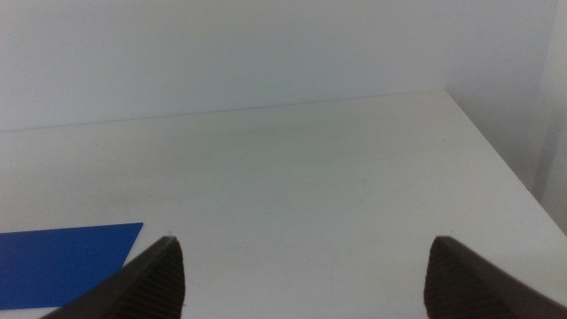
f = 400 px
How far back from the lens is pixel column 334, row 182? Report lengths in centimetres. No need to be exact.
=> 44 cm
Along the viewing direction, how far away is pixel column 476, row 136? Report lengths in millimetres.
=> 497 mm
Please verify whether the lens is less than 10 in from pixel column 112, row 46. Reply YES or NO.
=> NO
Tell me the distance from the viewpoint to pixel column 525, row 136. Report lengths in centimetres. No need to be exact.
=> 68 cm
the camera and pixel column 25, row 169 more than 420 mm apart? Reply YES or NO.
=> YES
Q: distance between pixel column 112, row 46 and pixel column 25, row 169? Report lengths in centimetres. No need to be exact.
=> 21 cm
